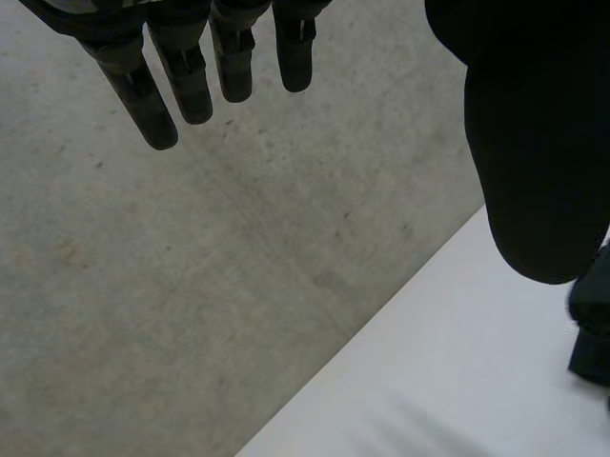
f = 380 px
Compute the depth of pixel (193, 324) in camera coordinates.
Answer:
23.4 inches.
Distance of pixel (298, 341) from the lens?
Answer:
Maybe 24.9 inches.
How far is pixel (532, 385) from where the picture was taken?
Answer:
11.6 inches.
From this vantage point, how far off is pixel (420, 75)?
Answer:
Close to 29.9 inches.
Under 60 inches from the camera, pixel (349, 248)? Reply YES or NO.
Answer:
YES
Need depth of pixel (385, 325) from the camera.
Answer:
23.4 inches, roughly.
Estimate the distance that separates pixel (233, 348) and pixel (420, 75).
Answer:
I get 25.1 inches.
